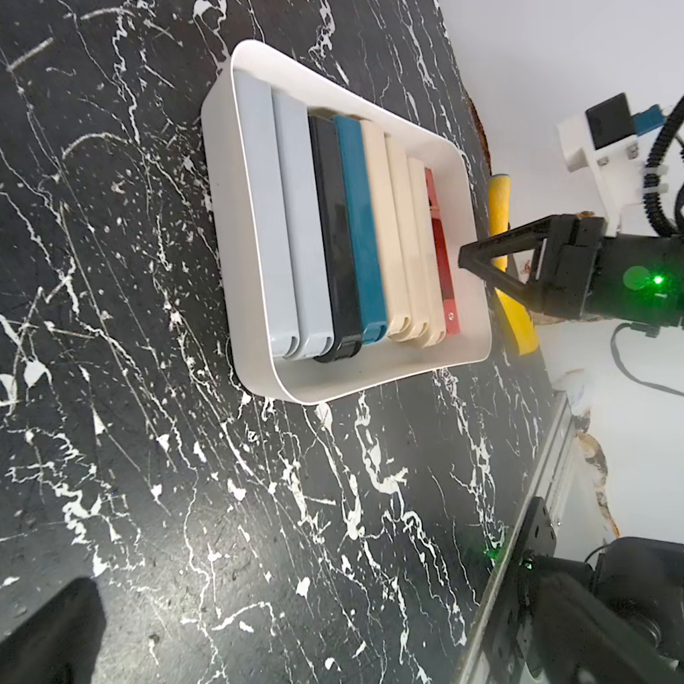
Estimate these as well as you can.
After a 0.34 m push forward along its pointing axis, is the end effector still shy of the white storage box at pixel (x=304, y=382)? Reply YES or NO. NO
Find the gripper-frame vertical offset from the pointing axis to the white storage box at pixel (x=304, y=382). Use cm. 5.0 cm down
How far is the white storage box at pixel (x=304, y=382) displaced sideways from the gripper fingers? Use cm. 1.1 cm to the left
